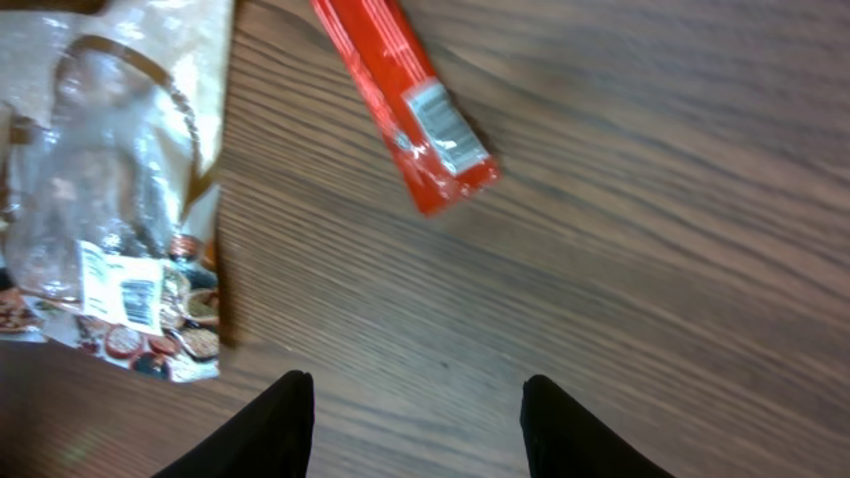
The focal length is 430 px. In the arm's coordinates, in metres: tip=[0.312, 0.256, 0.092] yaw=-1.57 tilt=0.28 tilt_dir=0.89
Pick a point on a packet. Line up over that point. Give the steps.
Packet: at (116, 64)
Where the gripper would land: (471, 264)
Error right in the image ≈ -0.149 m
Error up in the image ≈ 0.082 m
Image right, in the arm's axes = (cos(yaw), sin(yaw)) = (cos(-1.57), sin(-1.57)) = (0.001, -1.000)
Image up, in the arm's axes = (-sin(yaw), cos(yaw)) = (1.000, 0.001)
Move = error right × image right + error up × image up = -0.149 × (0.001, -1.000) + 0.082 × (1.000, 0.001) = (0.082, 0.149) m
New position = tip + move = (0.312, 0.256) + (0.082, 0.149) = (0.394, 0.405) m
Distance to move = √(0.082² + 0.149²) = 0.170 m
Lined up before the move (within 0.02 m)? 0.170 ≥ 0.02, so no
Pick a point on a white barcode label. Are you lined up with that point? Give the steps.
White barcode label: at (453, 138)
Where the gripper would land: (471, 264)
Error right in the image ≈ -0.008 m
Error up in the image ≈ 0.053 m
Image right, in the arm's axes = (cos(yaw), sin(yaw)) = (cos(-1.57), sin(-1.57)) = (0.001, -1.000)
Image up, in the arm's axes = (-sin(yaw), cos(yaw)) = (1.000, 0.001)
Move = error right × image right + error up × image up = -0.008 × (0.001, -1.000) + 0.053 × (1.000, 0.001) = (0.053, 0.008) m
New position = tip + move = (0.312, 0.256) + (0.053, 0.008) = (0.365, 0.264) m
Distance to move = √(0.053² + 0.008²) = 0.054 m
Lined up (within 0.02 m)? 0.054 ≥ 0.02, so no
